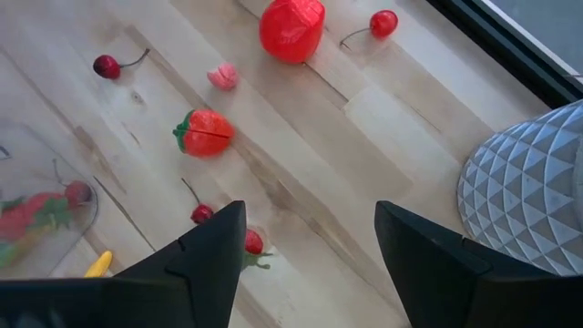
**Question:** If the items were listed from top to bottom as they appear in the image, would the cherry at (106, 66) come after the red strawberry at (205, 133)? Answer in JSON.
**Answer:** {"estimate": "no"}

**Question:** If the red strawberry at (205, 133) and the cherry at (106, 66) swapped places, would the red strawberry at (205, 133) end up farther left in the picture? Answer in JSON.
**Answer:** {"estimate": "yes"}

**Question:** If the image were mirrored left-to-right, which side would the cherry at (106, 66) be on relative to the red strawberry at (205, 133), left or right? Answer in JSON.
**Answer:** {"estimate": "right"}

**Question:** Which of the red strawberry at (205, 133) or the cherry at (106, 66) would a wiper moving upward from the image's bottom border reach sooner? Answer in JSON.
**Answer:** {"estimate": "the red strawberry"}

